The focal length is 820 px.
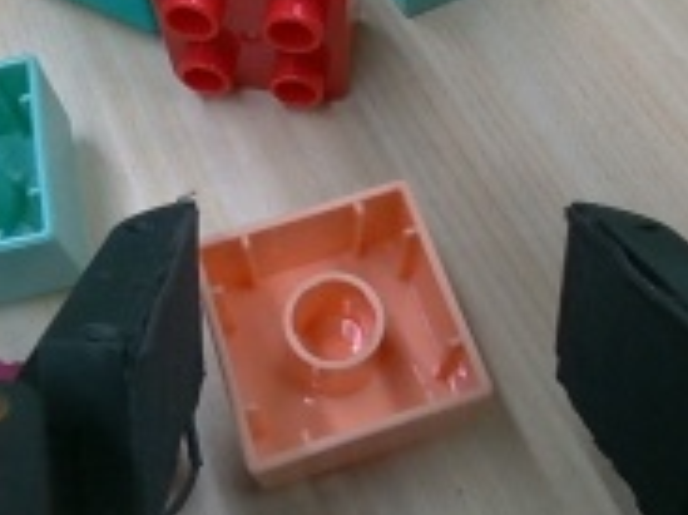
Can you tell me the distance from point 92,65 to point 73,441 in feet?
0.318

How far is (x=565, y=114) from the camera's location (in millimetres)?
146

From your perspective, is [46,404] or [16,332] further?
[16,332]

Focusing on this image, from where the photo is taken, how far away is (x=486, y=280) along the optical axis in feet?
0.439

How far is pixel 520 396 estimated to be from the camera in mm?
127

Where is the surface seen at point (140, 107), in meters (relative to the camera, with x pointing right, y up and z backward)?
(-0.037, 0.027, -0.145)

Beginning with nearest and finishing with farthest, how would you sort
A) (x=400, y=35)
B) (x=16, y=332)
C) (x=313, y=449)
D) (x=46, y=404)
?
(x=46, y=404), (x=313, y=449), (x=16, y=332), (x=400, y=35)

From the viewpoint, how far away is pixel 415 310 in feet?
0.413

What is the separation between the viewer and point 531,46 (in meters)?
0.151

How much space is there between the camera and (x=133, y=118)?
0.473ft

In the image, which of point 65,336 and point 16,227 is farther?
point 16,227

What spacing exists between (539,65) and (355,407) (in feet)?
0.237

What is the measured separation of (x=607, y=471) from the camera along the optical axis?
0.403ft

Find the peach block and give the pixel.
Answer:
(344, 355)

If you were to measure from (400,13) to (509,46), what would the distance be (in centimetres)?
2.1

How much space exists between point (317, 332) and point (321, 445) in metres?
0.020

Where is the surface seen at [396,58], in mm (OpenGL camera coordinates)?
(10, 37, -150)

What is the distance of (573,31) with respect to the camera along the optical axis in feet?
0.499
